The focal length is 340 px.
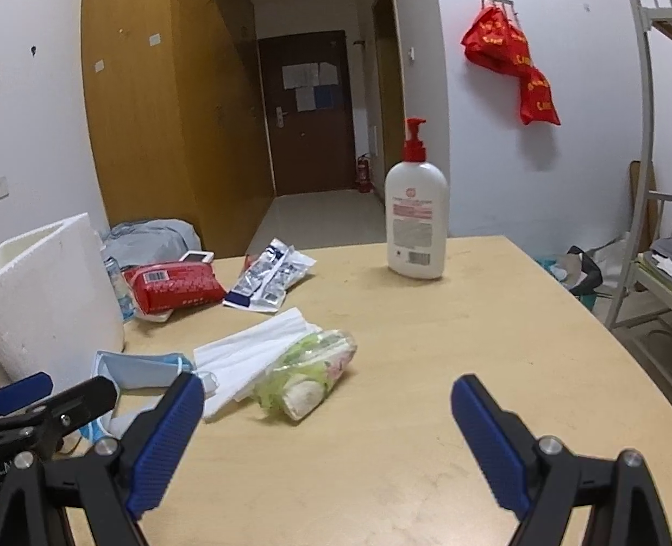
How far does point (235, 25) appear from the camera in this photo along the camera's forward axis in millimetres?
2291

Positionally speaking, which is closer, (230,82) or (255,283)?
(255,283)

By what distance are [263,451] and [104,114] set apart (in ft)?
6.241

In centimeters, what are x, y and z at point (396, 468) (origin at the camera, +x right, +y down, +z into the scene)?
(4.2, 13.1, 19.5)

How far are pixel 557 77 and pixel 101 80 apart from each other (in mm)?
2404

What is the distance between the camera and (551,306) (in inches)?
13.39

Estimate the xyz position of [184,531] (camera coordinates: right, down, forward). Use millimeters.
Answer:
(-97, 166, 150)

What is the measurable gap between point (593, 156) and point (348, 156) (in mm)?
2962

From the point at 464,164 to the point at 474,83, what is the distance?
41.0 centimetres

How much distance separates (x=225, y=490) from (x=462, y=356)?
23.1 centimetres

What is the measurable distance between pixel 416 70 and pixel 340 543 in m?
2.081

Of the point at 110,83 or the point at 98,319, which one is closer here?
the point at 98,319

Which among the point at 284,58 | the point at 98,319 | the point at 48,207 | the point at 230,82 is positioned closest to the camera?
the point at 98,319

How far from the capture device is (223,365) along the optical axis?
0.953ft

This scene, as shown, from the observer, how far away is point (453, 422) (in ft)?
0.732

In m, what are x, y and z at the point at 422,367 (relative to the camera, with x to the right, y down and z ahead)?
(0.078, 0.084, 0.282)

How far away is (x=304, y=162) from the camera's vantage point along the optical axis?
3953 millimetres

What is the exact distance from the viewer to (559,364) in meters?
0.257

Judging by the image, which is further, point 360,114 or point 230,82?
point 360,114

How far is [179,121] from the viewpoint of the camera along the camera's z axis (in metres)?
1.401

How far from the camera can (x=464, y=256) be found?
47.3cm

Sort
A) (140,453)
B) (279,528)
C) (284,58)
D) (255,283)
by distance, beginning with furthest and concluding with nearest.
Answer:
(284,58) → (255,283) → (279,528) → (140,453)

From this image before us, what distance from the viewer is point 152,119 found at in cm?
137.5
